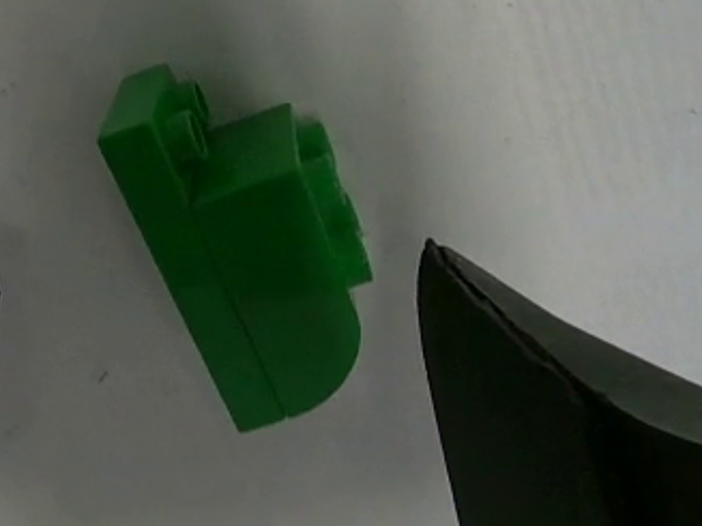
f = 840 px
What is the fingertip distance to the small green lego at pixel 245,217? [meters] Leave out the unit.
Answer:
0.017
